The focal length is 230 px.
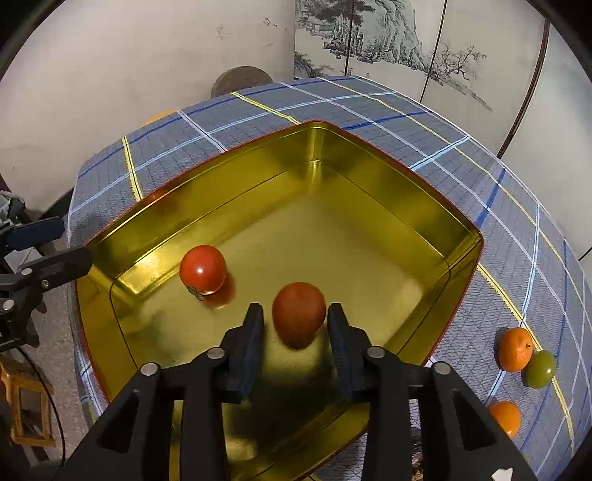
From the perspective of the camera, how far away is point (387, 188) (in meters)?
0.176

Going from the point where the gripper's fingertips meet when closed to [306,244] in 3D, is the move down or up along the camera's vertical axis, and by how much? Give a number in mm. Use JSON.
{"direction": "up", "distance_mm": 42}

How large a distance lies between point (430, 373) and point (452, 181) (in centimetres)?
26.3

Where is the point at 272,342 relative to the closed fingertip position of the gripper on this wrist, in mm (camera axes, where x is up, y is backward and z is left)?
(-20, -2, 14)

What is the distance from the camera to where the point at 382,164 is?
165 mm

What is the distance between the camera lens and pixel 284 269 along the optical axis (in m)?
0.158

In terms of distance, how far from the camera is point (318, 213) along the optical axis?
185 mm

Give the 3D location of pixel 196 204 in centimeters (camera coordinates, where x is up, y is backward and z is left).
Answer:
(3.7, -16.5, 7.7)

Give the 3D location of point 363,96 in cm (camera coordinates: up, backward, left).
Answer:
(31.1, -36.5, -13.9)

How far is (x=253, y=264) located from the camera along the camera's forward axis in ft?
0.521

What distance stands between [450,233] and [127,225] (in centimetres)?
23.8

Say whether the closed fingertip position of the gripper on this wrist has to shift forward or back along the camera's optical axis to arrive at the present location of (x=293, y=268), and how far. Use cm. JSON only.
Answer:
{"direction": "forward", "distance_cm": 2.9}

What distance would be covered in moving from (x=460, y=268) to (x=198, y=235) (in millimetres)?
205

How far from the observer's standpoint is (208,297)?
0.145 metres

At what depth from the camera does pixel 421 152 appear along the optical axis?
257 mm

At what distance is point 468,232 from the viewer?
12.9cm

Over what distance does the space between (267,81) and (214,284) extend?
1631mm

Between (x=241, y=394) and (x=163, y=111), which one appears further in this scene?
(x=163, y=111)

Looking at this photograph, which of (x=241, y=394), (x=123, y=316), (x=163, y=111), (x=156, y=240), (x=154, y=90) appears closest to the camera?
(x=241, y=394)

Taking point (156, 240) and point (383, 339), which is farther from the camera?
point (156, 240)

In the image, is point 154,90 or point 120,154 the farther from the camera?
point 154,90

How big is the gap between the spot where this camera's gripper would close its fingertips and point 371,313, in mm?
52

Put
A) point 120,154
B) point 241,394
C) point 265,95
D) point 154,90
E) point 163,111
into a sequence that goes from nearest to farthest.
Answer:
point 241,394 < point 120,154 < point 265,95 < point 154,90 < point 163,111

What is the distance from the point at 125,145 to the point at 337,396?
1.382 feet

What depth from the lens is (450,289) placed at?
12.9 cm

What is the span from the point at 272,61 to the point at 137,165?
1571 millimetres

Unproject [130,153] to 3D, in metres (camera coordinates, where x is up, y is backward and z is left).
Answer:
(0.143, -0.248, 0.239)
